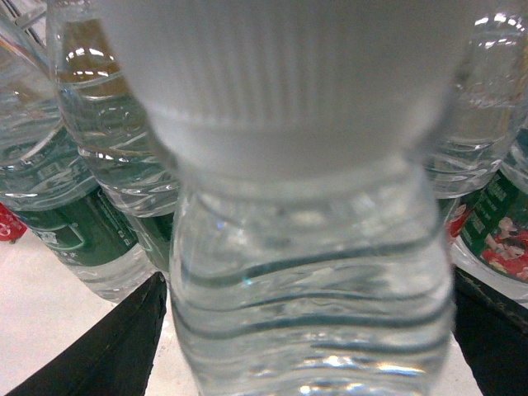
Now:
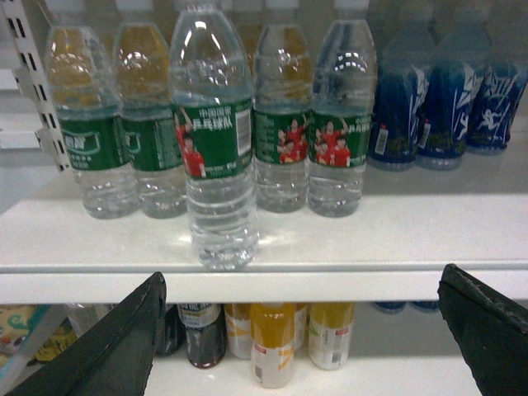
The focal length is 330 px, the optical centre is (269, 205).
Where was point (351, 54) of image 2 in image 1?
out of view
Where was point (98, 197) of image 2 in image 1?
[105, 286]
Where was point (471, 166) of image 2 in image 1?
out of view
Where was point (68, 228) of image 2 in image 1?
[72, 324]
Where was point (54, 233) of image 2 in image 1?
[54, 333]
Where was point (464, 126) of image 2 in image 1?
out of view
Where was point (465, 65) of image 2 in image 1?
out of view
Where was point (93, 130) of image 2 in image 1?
[65, 220]
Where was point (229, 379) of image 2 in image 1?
out of view
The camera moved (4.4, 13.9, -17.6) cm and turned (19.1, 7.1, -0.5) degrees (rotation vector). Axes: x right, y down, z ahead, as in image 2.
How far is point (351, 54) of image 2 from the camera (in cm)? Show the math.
Match in image 1: out of view, so can't triangulate
Depth by eye ≈ 30.4 cm
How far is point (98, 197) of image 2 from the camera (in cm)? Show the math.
Match in image 1: (105, 286)
Lens distortion: small
Corrected for the turn = (105, 286) rotated by (-19.1, -7.1, 0.5) degrees = (15, 430)
Parallax in y = 430 − 197 = 233 px
Pixels from centre = 430 − 205 = 225 px
Depth = (focal length × move down − pixels from centre × move ahead) ÷ parallax = (330 × 13.9 − 225 × (-17.6)) ÷ 233 = (4587 − (-3960)) ÷ 233 = 8547 ÷ 233 = 36.7 cm
